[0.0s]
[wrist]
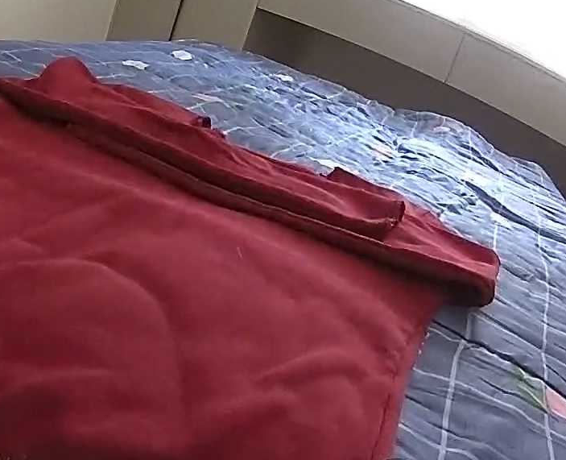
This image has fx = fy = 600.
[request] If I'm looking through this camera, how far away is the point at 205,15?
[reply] 207.4 cm
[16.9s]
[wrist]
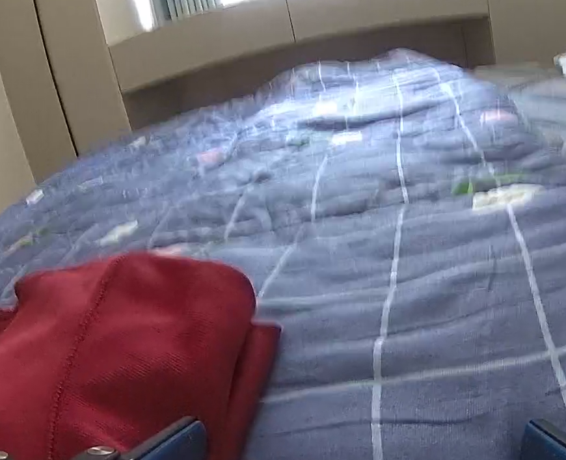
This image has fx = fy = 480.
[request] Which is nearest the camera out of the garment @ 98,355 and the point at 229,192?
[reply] the garment @ 98,355
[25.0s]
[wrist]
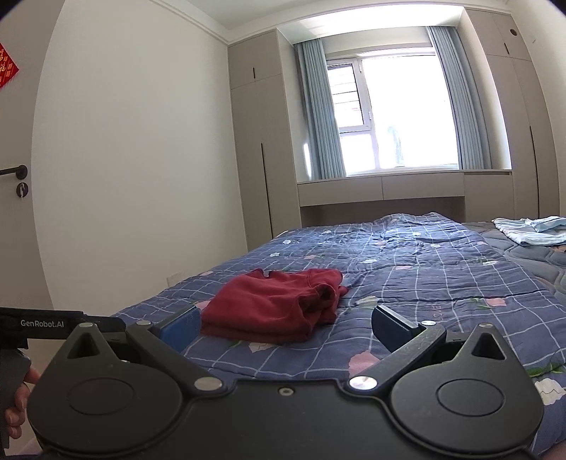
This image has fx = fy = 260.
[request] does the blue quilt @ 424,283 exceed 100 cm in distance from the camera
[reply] no
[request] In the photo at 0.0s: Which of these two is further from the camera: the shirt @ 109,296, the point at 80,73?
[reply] the point at 80,73
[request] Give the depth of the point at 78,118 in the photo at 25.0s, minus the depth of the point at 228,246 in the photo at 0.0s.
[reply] 58.1 cm
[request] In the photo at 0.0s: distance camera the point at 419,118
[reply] 143.4 cm
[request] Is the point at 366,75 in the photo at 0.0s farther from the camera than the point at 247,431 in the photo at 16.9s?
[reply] yes
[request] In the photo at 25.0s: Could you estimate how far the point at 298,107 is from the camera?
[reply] 229.3 cm
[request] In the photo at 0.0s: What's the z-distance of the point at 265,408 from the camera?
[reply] 22.7 cm
